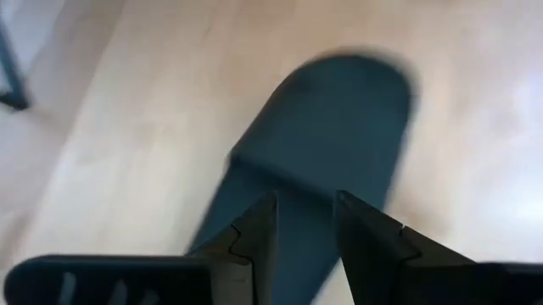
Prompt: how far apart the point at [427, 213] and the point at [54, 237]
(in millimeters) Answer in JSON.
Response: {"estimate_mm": 255}

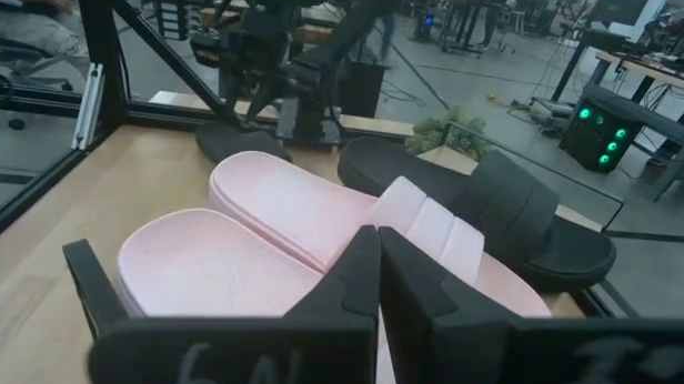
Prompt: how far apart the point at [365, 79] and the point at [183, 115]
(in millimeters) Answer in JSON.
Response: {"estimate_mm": 2080}

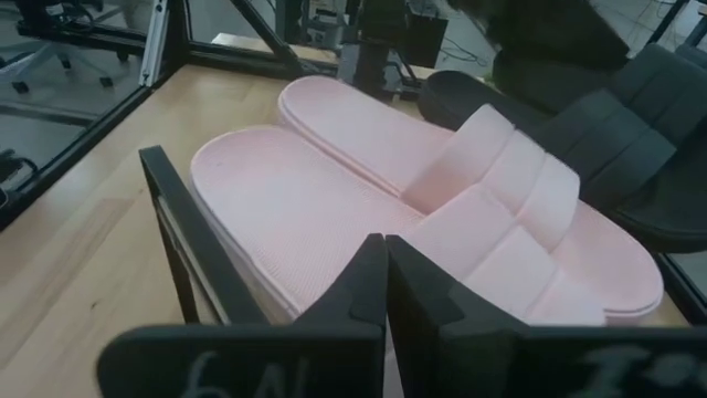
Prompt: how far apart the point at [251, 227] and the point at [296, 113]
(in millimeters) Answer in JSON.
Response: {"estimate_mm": 89}

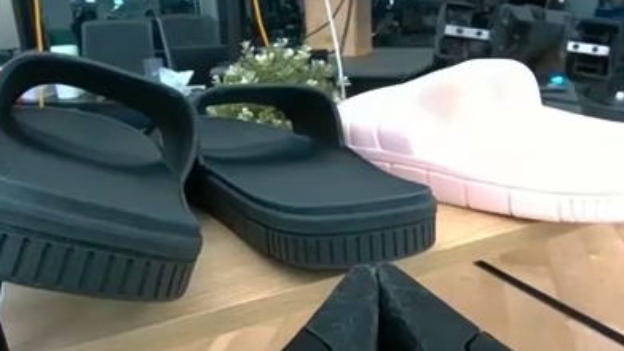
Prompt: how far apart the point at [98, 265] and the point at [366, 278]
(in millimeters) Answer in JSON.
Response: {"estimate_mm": 92}

